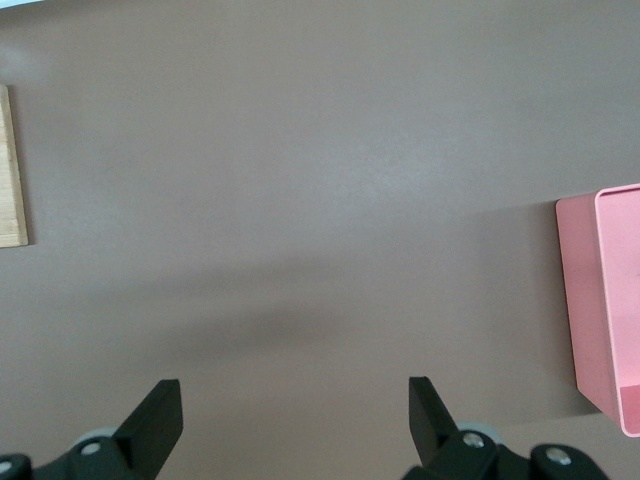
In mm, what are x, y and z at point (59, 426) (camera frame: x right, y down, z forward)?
(-417, 293, 608)

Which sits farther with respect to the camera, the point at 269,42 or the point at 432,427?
the point at 269,42

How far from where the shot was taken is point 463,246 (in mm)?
578

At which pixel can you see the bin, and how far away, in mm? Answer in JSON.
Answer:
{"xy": [604, 300], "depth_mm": 485}

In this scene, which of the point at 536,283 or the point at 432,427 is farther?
the point at 536,283

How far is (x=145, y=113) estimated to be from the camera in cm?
57.4

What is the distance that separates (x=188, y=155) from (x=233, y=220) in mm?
118

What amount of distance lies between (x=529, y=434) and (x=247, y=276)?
0.501 metres

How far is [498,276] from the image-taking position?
1.904ft

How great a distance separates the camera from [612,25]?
0.553 meters

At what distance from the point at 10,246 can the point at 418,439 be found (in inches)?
26.61

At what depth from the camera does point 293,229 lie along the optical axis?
1.908 feet

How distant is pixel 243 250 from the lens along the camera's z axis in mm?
585

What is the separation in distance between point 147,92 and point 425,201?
444 millimetres

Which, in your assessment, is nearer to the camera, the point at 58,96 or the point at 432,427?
the point at 432,427

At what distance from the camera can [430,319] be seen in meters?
0.587

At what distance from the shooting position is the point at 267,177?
57.7 centimetres

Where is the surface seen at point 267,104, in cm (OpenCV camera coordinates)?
(-8.1, -20.2, 57.0)
